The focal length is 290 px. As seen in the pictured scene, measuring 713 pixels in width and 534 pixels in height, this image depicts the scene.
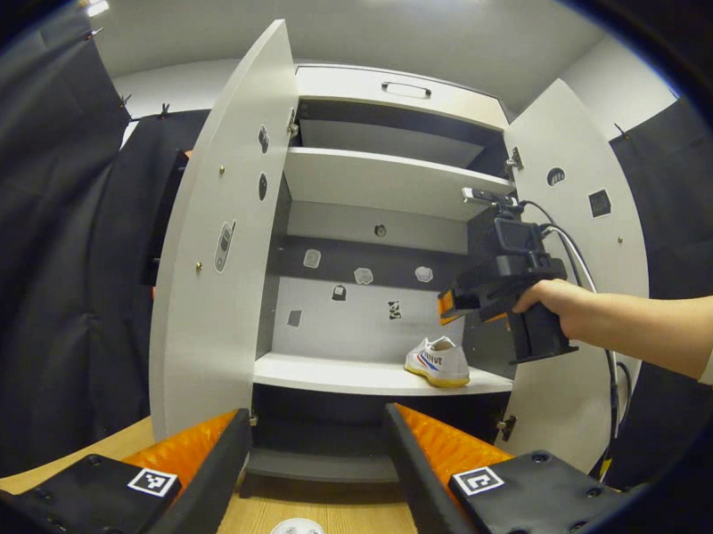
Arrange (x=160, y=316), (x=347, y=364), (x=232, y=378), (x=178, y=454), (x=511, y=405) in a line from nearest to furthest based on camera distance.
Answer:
(x=178, y=454) → (x=160, y=316) → (x=232, y=378) → (x=511, y=405) → (x=347, y=364)

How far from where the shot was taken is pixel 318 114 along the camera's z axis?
21.78 inches

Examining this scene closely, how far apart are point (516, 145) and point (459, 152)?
0.204m

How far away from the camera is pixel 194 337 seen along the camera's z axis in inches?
7.16

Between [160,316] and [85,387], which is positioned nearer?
[160,316]

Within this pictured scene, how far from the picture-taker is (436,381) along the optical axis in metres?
0.394

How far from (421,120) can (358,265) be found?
0.416m

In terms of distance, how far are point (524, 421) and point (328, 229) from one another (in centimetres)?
60.2

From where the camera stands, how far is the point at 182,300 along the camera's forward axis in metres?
0.161

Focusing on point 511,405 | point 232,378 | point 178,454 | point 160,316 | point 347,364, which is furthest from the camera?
point 347,364

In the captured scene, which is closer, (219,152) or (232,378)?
(219,152)

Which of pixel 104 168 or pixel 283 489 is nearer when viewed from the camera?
pixel 283 489

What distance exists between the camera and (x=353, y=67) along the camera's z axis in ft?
1.824

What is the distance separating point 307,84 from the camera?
1.672ft

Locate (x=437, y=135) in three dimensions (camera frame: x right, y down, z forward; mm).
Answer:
(204, -359, 605)

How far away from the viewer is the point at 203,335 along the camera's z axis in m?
0.199

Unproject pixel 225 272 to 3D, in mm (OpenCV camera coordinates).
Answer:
(-121, 5, 244)

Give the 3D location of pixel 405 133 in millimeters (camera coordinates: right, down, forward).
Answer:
(126, -363, 609)

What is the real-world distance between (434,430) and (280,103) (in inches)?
18.42

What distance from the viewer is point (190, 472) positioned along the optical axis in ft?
0.206

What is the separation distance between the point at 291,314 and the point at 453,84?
79.2cm

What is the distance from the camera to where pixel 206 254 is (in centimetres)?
19.7

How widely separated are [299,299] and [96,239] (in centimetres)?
64.7
